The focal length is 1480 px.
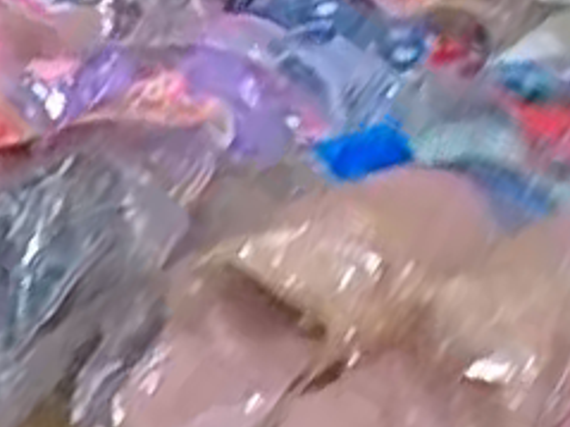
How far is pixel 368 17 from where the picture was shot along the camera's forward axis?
100.9 cm

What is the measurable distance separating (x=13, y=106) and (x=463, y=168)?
0.770 feet

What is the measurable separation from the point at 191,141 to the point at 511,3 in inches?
16.11

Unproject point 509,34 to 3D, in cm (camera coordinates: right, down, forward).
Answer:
(16.0, -12.8, 107.2)

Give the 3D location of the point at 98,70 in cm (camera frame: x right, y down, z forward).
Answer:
(-10.0, -7.7, 79.7)

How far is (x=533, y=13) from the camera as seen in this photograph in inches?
40.72

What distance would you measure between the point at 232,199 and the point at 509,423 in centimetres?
18.4

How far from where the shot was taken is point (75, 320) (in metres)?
0.679

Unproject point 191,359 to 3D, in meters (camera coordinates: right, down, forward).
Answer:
(-0.040, 0.063, 0.636)

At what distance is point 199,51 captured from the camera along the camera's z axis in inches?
33.08

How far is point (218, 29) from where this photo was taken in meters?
0.910

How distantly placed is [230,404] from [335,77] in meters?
0.298

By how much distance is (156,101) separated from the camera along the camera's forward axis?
754 mm

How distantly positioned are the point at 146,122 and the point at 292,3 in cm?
36.3

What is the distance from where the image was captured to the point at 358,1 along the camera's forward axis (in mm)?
1023

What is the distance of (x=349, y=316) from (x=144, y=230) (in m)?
0.128

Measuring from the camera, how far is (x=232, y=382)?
62.0cm

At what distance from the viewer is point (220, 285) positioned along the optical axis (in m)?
0.643
